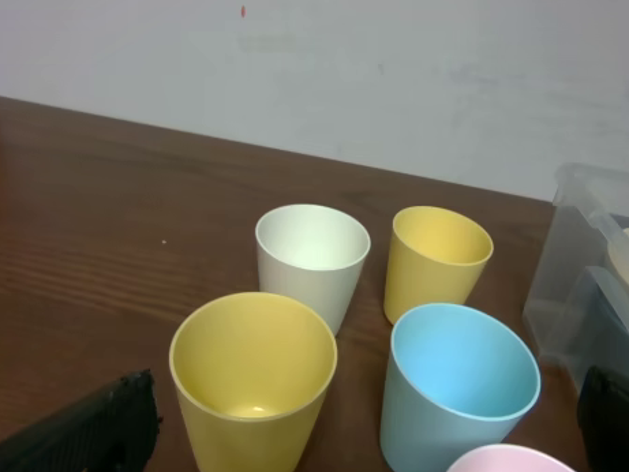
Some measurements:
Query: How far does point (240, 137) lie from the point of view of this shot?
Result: roughly 60.9 centimetres
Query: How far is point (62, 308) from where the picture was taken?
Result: roughly 33.5 centimetres
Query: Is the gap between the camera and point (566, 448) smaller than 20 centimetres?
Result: yes
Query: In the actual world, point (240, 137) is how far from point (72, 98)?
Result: roughly 23.4 centimetres
